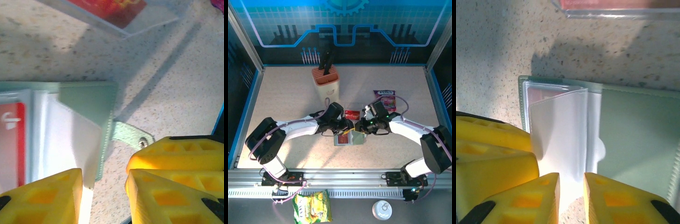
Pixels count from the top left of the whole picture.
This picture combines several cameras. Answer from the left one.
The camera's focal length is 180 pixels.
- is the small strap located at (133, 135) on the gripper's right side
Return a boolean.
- true
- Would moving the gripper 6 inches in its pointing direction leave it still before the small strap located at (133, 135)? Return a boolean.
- false
